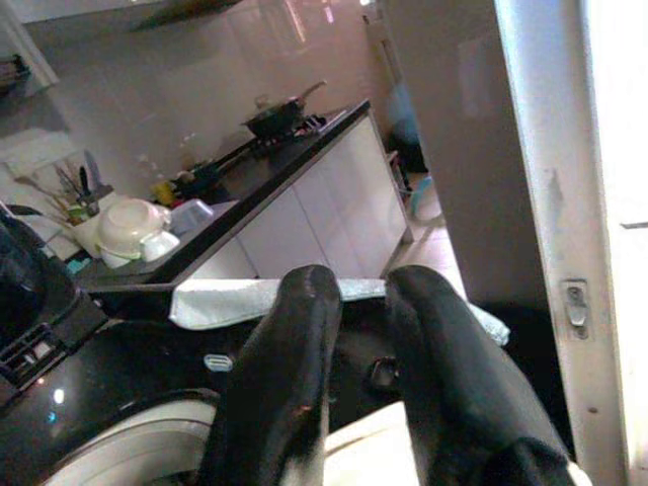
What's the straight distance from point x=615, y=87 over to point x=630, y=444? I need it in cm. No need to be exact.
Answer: ~34 cm
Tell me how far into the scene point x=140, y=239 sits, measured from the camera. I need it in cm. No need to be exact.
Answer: ~107 cm
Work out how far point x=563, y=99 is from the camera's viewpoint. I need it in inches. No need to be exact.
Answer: ~10 in
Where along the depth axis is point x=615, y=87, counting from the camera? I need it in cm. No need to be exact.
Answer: ~24 cm
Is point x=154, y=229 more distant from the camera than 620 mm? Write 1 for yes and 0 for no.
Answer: 1
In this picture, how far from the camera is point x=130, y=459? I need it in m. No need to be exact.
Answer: ~0.47 m
